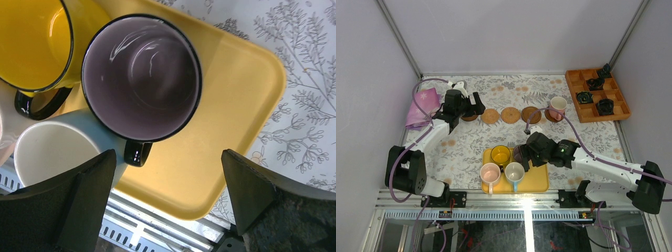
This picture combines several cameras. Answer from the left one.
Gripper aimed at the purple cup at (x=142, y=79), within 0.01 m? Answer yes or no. No
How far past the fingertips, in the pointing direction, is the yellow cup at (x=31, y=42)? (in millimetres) Roughly 117 mm
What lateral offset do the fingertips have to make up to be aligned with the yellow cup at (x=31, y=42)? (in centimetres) Left 14.0 cm
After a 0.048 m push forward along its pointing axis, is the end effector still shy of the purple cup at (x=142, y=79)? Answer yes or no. Yes
